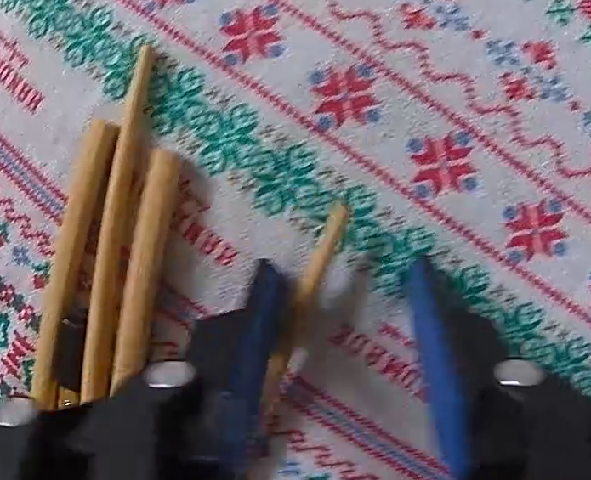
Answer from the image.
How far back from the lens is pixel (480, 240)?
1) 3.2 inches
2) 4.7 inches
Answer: 2
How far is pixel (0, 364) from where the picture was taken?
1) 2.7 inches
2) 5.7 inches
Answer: 2
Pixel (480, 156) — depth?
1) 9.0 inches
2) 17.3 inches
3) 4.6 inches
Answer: 3
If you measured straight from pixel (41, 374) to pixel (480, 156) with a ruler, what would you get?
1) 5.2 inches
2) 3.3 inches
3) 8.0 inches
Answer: 1
